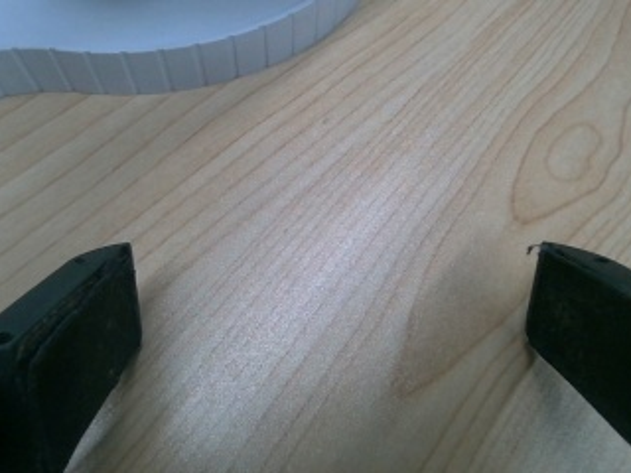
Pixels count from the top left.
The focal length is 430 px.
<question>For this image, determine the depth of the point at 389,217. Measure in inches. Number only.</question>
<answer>4.5</answer>
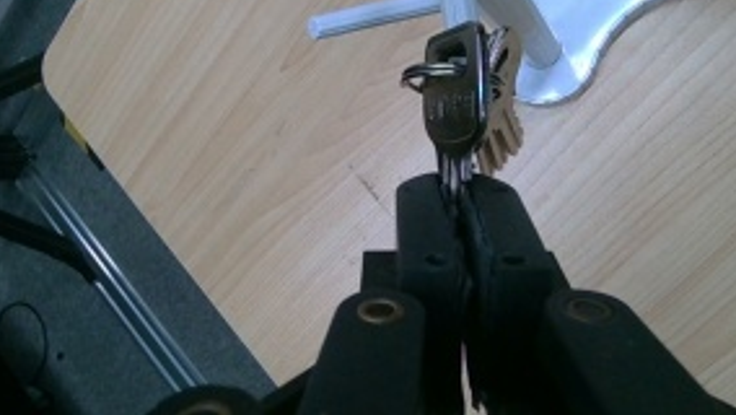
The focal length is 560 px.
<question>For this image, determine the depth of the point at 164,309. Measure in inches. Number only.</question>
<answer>47.5</answer>
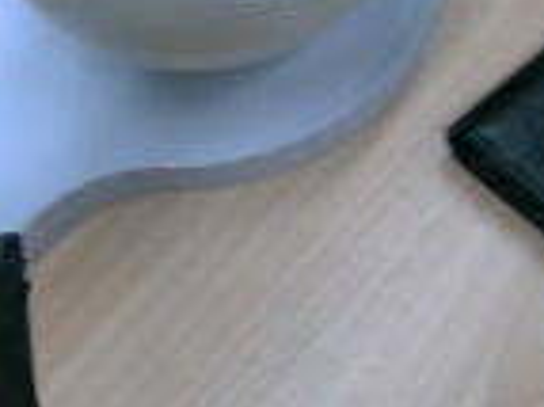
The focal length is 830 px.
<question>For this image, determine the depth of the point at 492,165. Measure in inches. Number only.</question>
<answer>9.7</answer>
